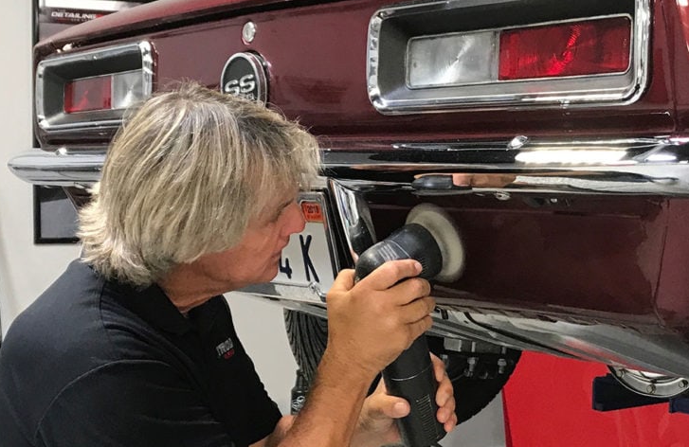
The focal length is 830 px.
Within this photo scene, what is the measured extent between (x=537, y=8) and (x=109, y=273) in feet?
2.39

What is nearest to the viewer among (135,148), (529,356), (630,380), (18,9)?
(135,148)

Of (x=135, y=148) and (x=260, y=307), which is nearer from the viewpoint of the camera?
(x=135, y=148)

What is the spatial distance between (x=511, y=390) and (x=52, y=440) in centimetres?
163

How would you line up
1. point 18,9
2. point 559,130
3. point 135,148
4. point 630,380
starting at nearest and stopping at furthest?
point 559,130 < point 135,148 < point 630,380 < point 18,9

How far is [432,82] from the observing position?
1124 millimetres

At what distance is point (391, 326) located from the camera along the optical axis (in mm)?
1113

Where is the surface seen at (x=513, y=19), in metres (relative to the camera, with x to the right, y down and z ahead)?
(0.21, -0.26, 1.04)

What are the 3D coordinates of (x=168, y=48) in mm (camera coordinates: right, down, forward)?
(-332, -329, 1557)

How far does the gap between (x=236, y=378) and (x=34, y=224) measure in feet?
6.65

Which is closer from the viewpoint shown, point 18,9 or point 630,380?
point 630,380

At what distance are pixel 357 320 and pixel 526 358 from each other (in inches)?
58.1

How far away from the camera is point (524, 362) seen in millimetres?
2483

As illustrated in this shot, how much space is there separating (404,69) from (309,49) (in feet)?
0.64

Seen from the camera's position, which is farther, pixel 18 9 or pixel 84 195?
pixel 18 9

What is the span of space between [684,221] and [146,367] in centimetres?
74

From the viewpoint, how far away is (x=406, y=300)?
3.62 ft

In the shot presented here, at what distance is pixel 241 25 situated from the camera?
4.60ft

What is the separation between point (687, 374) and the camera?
1147 mm

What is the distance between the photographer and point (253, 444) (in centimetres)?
167

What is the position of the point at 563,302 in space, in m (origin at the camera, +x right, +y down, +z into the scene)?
(0.28, 0.10, 1.04)

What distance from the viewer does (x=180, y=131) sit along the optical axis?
1173 millimetres

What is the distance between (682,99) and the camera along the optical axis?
0.88m
